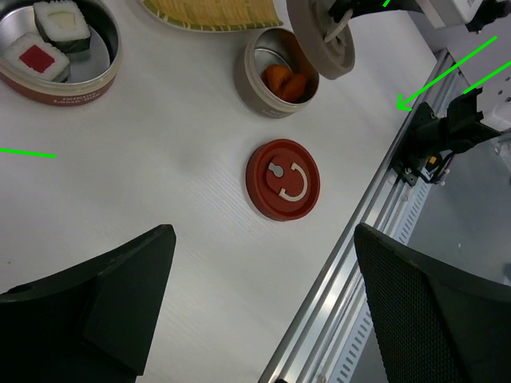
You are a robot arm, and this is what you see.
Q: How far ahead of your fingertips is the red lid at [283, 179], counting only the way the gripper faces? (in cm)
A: 20.9 cm.
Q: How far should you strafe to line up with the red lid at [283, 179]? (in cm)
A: 2.9 cm to the right.
